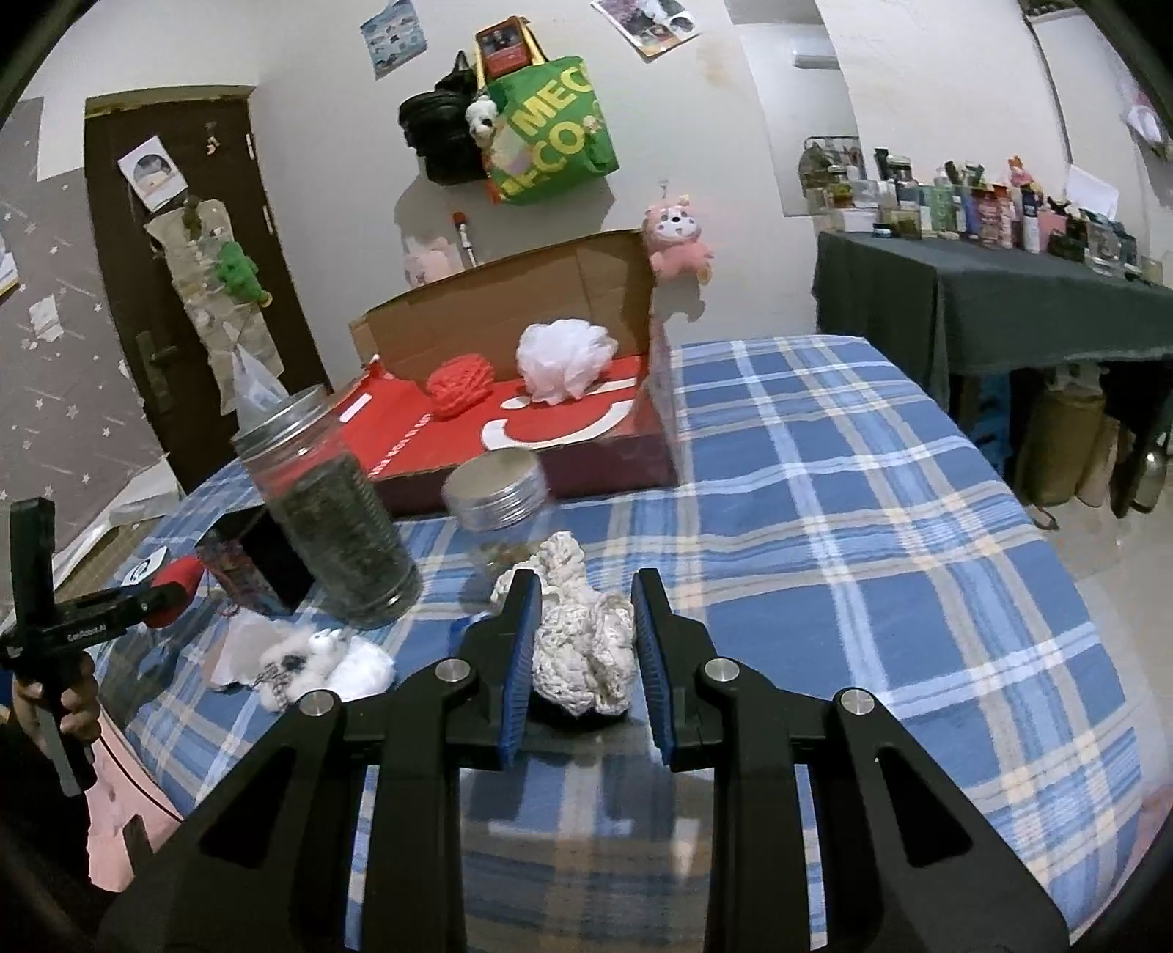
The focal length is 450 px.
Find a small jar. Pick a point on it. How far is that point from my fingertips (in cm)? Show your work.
Where the fingertips would meet: pixel (586, 592), depth ≈ 12.9 cm
Small jar: pixel (498, 494), depth ≈ 16.2 cm
Ahead = object depth − fingertip depth = 16.2 − 12.9 = 3.3 cm
Right of the fingertips ≈ -3.2 cm
Down from the fingertips ≈ -2.7 cm
Distance = √(ahead² + right² + down²) = √(3.3² + (-3.2)² + (-2.7)²) = 5.3 cm
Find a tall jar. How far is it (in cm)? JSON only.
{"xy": [299, 461], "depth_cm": 17.9}
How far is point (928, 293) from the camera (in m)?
0.538
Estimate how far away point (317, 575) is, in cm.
20.5
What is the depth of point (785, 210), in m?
1.054
